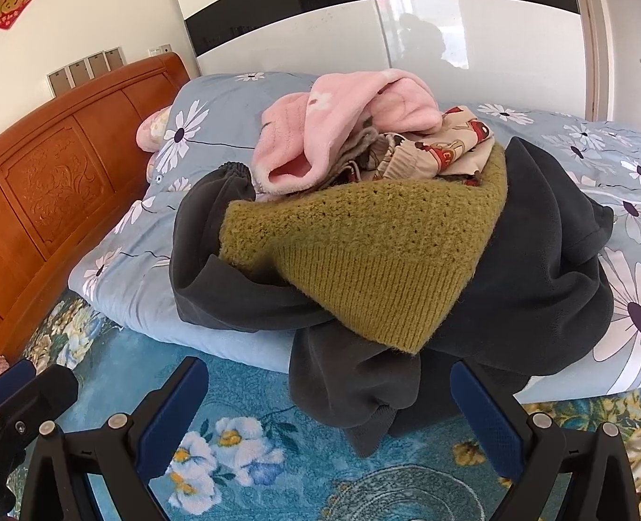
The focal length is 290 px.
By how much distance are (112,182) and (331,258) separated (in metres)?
1.07

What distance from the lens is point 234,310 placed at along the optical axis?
226 mm

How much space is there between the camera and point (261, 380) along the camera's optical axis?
317mm

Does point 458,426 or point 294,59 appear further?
point 294,59

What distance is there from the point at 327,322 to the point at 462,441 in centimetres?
17.2

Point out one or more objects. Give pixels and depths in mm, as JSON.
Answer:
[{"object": "olive knit sweater", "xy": [375, 254], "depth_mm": 209}, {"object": "dark grey garment", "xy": [539, 282], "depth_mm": 189}, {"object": "patterned cloth", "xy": [441, 155], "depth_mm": 236}, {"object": "pink fleece", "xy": [328, 127], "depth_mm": 215}]

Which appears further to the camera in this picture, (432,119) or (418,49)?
(418,49)

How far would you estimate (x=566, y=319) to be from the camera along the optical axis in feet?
0.56

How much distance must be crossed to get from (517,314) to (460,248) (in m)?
0.08

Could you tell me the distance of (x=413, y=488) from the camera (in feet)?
0.60

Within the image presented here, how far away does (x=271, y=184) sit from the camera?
21.7 centimetres

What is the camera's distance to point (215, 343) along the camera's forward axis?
1.100 feet

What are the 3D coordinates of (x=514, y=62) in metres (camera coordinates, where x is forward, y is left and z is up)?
(0.847, -0.868, 0.924)

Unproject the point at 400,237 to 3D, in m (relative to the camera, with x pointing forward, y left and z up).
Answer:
(0.203, -0.058, 0.017)

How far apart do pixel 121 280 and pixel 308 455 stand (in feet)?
1.55

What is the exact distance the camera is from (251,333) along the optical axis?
1.021ft

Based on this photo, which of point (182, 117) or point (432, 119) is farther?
point (182, 117)

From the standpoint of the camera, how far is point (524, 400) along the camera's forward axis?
19.3 cm
